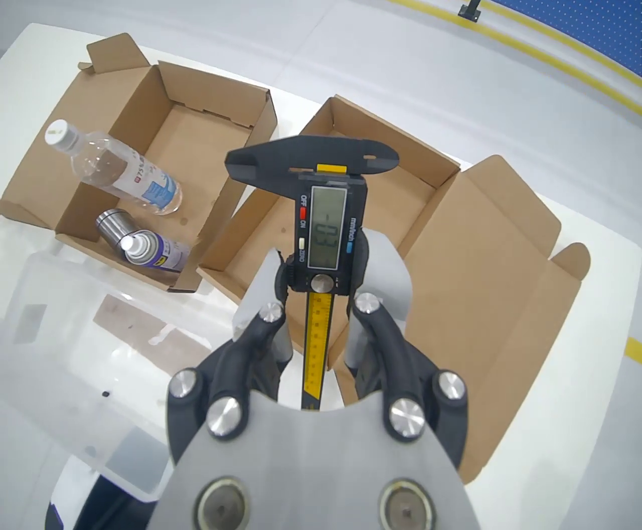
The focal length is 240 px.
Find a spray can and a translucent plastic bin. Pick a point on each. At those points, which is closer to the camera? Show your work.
Spray can: pixel (143, 247), depth: about 27.5 cm
Translucent plastic bin: pixel (67, 374), depth: about 34.9 cm
Comparison: 27.5 < 34.9
Closer: spray can
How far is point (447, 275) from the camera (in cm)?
30.6
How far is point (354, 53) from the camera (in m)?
1.390
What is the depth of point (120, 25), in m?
1.558
